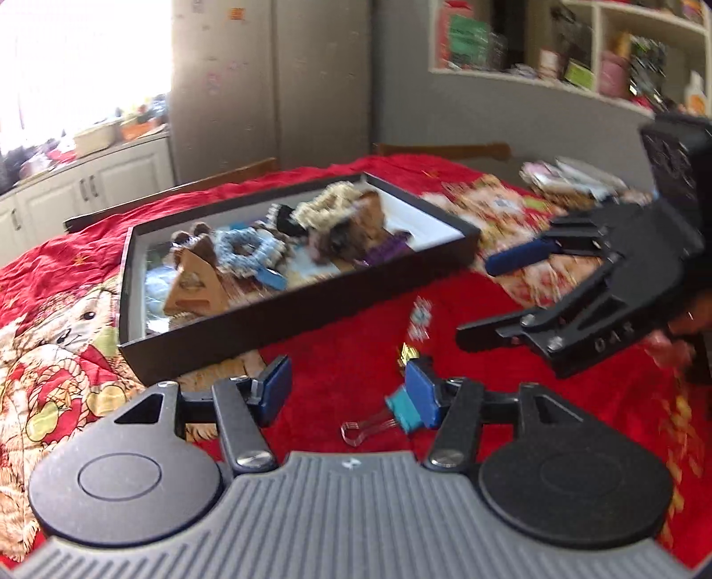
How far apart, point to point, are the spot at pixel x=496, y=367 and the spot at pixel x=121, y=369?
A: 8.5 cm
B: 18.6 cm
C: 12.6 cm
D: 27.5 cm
D
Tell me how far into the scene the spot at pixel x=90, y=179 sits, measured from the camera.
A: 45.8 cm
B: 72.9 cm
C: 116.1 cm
C
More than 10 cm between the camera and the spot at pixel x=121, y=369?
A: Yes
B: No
A
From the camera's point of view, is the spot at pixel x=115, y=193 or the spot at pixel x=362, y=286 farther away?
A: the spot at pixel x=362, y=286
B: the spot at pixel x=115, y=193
B
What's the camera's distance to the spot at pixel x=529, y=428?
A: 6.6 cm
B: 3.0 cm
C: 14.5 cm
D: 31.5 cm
A
